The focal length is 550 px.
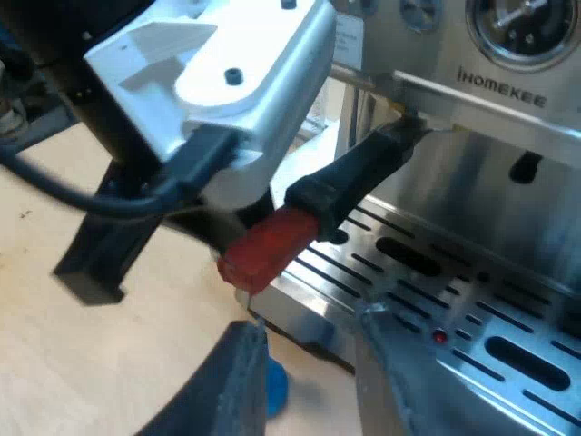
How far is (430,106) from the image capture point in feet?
0.870

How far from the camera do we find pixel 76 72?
0.193 m

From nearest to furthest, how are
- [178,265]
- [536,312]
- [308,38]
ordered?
[308,38], [536,312], [178,265]

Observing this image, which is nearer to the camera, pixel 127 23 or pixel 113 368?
pixel 127 23

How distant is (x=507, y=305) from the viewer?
1.283 feet

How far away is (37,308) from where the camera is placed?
0.466 meters

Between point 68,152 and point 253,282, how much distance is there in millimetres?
479

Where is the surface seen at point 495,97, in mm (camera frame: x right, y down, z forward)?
(85, -56, 241)

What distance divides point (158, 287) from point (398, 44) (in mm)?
310

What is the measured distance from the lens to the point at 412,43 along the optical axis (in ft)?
0.827

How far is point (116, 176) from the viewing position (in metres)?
0.223

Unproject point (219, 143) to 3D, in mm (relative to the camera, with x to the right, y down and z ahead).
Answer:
(-24, -25, 164)

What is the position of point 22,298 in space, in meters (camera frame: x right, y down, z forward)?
(-0.234, 0.059, 0.473)

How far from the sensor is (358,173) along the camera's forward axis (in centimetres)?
27.7

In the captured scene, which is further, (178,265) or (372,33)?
(178,265)

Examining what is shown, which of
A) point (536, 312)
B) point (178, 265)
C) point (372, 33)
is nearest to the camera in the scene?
point (372, 33)

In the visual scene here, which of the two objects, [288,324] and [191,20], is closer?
[191,20]

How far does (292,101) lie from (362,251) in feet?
0.872

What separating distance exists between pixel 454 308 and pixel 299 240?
18.9 centimetres

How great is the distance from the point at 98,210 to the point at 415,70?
0.172m

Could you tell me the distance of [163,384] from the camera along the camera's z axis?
0.412 metres

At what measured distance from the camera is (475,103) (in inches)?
9.76

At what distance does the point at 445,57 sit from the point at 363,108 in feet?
0.620
